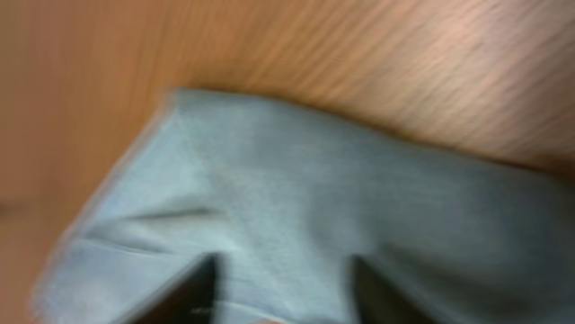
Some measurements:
How much do the fingers need to go left or right to get in line with the denim (centimetres)? left: 1.7
What is the distance between the camera and the denim (centimetres)? Digits only. 20.0
